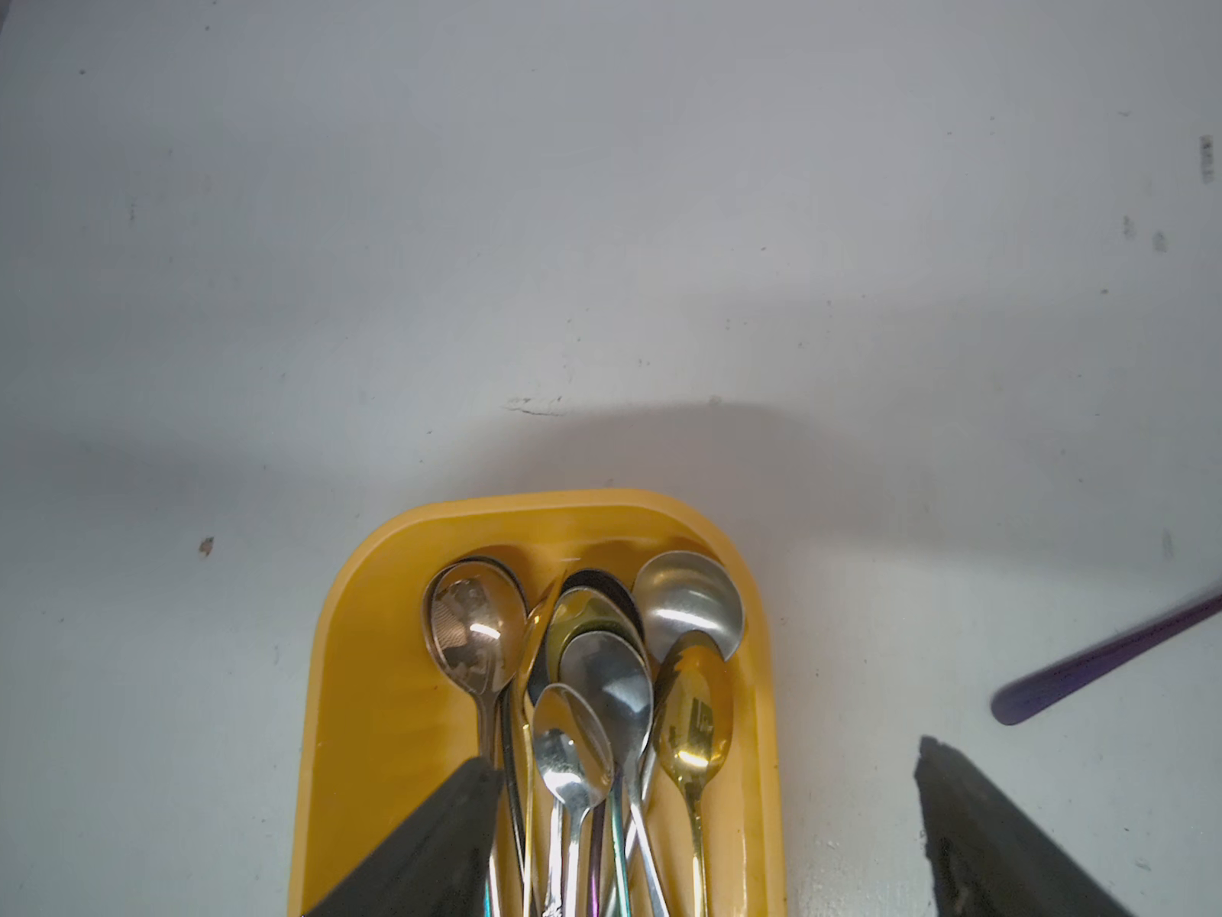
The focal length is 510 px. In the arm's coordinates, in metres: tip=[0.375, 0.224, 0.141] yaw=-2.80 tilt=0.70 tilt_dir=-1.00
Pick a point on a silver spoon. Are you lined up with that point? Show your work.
Silver spoon: pixel (571, 746)
Spot straight below the gripper: (728, 681)
Gap right in the picture ≈ -0.056 m
Gap up in the picture ≈ -0.020 m
Picture right, in the arm's axes = (cos(yaw), sin(yaw)) = (cos(-2.80), sin(-2.80)) = (-0.942, -0.335)
Picture up, in the arm's axes = (-sin(yaw), cos(yaw)) = (0.335, -0.942)
Move = gap right · picture right + gap up · picture up = -0.056 · (-0.942, -0.335) + (-0.020) · (0.335, -0.942) = (0.046, 0.038) m
Goal = tip + move = (0.375, 0.224) + (0.046, 0.038) = (0.421, 0.262) m
Distance to move = √(0.046² + 0.038²) = 0.060 m
Lined up (within 0.02 m)? 0.060 ≥ 0.02, so no
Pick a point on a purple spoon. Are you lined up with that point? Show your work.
Purple spoon: pixel (1175, 627)
Spot straight below the gripper: (728, 681)
Gap right in the picture ≈ 0.167 m
Gap up in the picture ≈ 0.019 m
Picture right, in the arm's axes = (cos(yaw), sin(yaw)) = (cos(-2.80), sin(-2.80)) = (-0.942, -0.335)
Picture up, in the arm's axes = (-sin(yaw), cos(yaw)) = (0.335, -0.942)
Move = gap right · picture right + gap up · picture up = 0.167 · (-0.942, -0.335) + 0.019 · (0.335, -0.942) = (-0.151, -0.074) m
Goal = tip + move = (0.375, 0.224) + (-0.151, -0.074) = (0.224, 0.150) m
Distance to move = √((-0.151)² + (-0.074)²) = 0.168 m
Lined up (within 0.02 m)? 0.168 ≥ 0.02, so no
